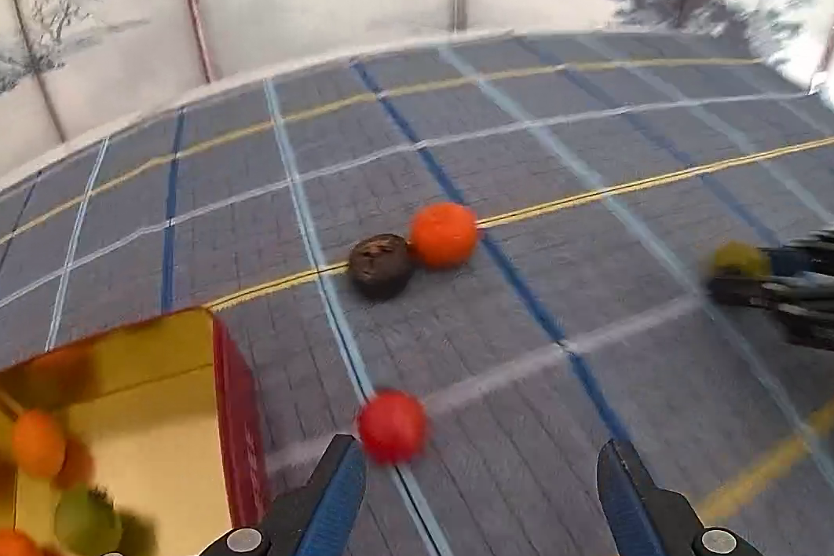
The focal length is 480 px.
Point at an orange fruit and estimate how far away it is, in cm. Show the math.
Location: (444, 228)
Edge pixels: (409, 235), (477, 235)
Size in the image = 477 - 409 = 68 px
Physical size: about 3.9 cm
Distance = focal length * physical size / size in the image = 480 * 3.9 / 68 = 27.5 cm
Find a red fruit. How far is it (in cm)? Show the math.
Location: (391, 423)
Edge pixels: (386, 390), (398, 462)
Size in the image = sqrt((398 - 386)^2 + (462 - 390)^2) = 73 px
Physical size: about 3.1 cm
Distance = focal length * physical size / size in the image = 480 * 3.1 / 73 = 20.4 cm
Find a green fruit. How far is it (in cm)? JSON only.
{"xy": [85, 519], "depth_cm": 14.9}
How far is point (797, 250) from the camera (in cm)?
25.5
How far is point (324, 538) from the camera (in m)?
0.08
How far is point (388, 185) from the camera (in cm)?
33.9
